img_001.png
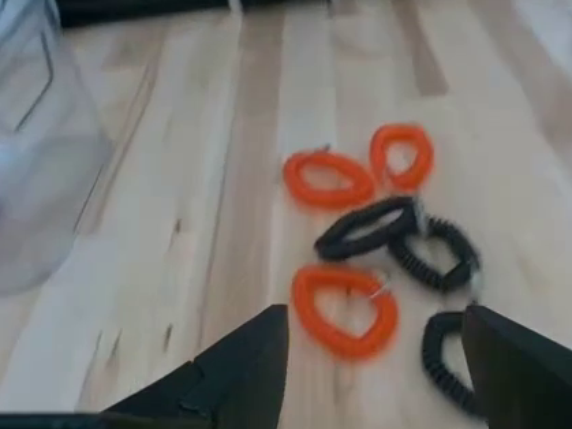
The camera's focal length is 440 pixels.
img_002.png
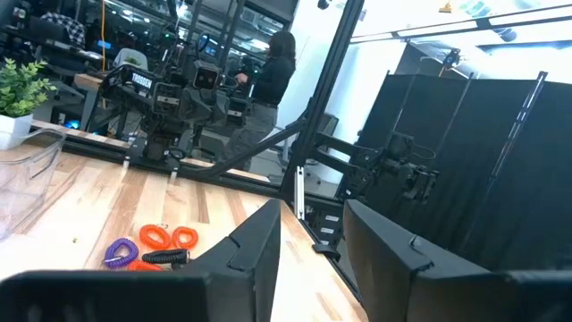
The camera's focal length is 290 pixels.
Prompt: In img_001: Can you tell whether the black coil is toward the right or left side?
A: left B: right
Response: B

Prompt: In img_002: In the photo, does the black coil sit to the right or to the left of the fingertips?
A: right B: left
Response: B

